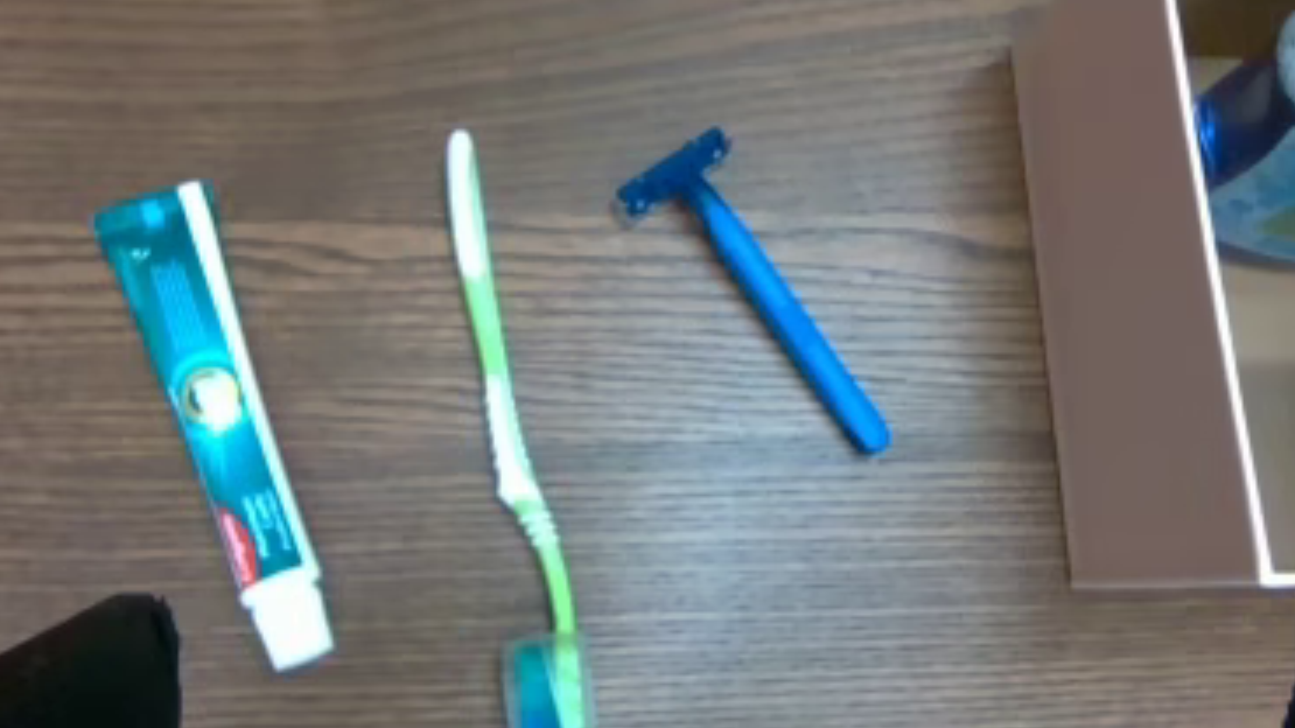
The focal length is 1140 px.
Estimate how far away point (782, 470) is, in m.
0.349
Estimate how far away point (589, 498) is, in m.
0.338
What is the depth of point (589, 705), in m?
0.318
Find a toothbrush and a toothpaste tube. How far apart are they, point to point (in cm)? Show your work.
Toothbrush: at (547, 673), depth ≈ 31.4 cm
Toothpaste tube: at (159, 229), depth ≈ 33.5 cm
Gap across the image ≈ 17.1 cm
Depth gap = 33.5 − 31.4 = 2.1 cm
Distance = √(gap across the image² + depth gap²) = √(17.1² + 2.1²) = 17.2 cm
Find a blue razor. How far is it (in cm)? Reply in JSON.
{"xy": [673, 180], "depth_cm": 35.9}
